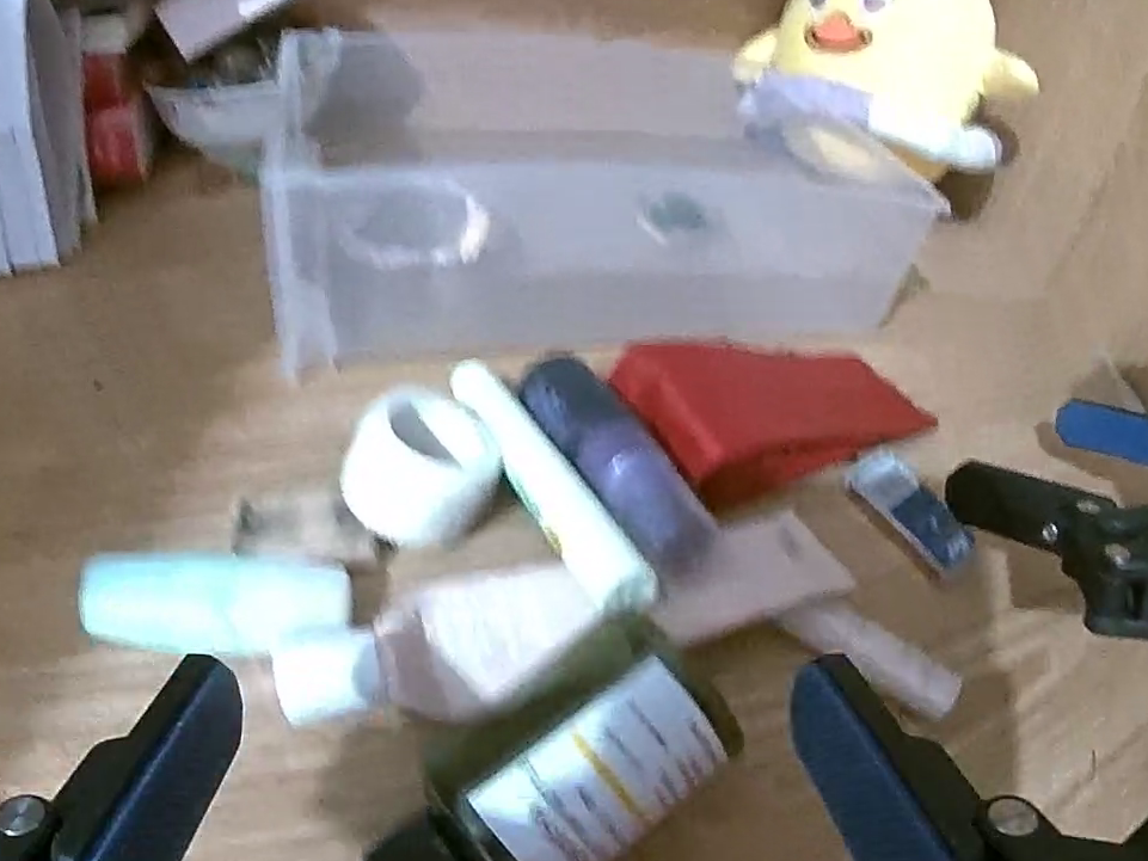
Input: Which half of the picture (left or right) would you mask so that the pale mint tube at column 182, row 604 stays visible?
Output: Right.
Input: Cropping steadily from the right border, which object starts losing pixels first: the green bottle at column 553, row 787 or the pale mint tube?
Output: The green bottle.
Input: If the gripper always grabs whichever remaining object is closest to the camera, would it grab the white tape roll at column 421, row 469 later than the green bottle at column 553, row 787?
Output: Yes.
